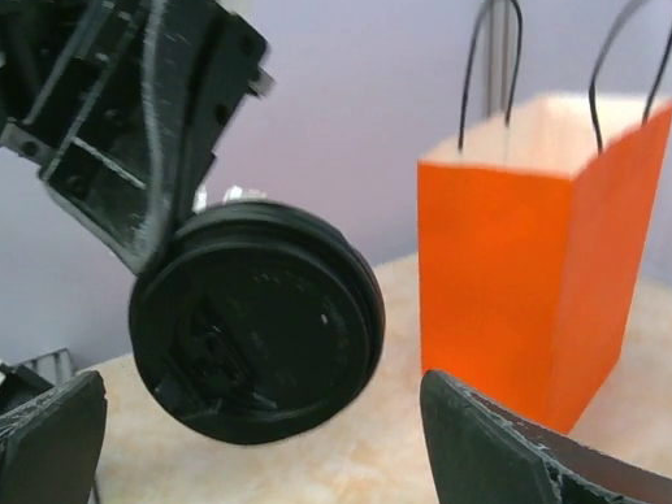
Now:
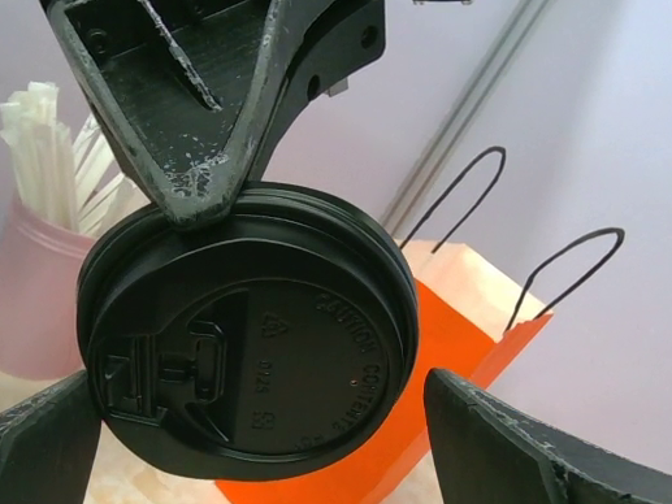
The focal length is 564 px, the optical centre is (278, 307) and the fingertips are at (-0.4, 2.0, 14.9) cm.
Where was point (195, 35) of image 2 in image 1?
[130, 137]
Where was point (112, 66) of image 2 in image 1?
[92, 192]
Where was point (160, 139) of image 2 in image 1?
[120, 226]
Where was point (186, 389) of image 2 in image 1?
[220, 378]
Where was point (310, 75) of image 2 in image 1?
[212, 109]
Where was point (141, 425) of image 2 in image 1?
[206, 417]
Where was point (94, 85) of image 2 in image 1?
[76, 217]
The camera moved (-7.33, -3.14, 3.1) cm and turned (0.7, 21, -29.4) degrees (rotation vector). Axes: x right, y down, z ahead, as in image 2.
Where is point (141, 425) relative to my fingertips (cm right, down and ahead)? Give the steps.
Same point in image 1: (206, 417)
Lens distortion: small
Without the rotation = (206, 417) rotated by (-0.7, -21, 29.4) degrees = (-73, 326)
Shift in x = -73 − 141 = -214 px
Pixels from centre = -73 − 278 = -351 px
Depth = (focal length × move right − pixels from centre × move ahead) ÷ shift = (564 × (-7.33) − (-351) × 3.1) ÷ (-214) = (-4134.12 − (-1088.1)) ÷ (-214) = -3046.02 ÷ (-214) = 14.2 cm
Right of the camera = (x − centre x) × depth ÷ focal length = (141 − 278) × 14.2 ÷ 564 = -3.4 cm
Down from the camera = (y − centre y) × depth ÷ focal length = (425 − 307) × 14.2 ÷ 564 = 3.0 cm
Offset = (right, down, depth) − fingertips = (-3.4, 3.0, 14.2) − (-0.4, 2.0, 14.9) = (-3.0, 1.0, -0.7) cm
If I closed now, would that point be between the fingertips? maybe
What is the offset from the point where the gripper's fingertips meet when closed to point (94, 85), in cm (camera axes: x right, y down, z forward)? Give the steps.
Same point in image 1: (76, 217)
Lens distortion: small
Without the rotation = (76, 217) rotated by (-0.7, -21, 29.4) degrees = (-102, 41)
Shift in x = -102 − 94 = -196 px
Pixels from centre = -102 − 278 = -380 px
Depth = (focal length × move right − pixels from centre × move ahead) ÷ shift = (564 × (-7.33) − (-380) × 3.1) ÷ (-196) = (-4134.12 − (-1178)) ÷ (-196) = -2956.12 ÷ (-196) = 15.1 cm
Right of the camera = (x − centre x) × depth ÷ focal length = (94 − 278) × 15.1 ÷ 564 = -4.9 cm
Down from the camera = (y − centre y) × depth ÷ focal length = (85 − 307) × 15.1 ÷ 564 = -5.9 cm
Offset = (right, down, depth) − fingertips = (-4.9, -5.9, 15.1) − (-0.4, 2.0, 14.9) = (-4.5, -7.9, 0.2) cm
If I closed now, would that point be between the fingertips? no
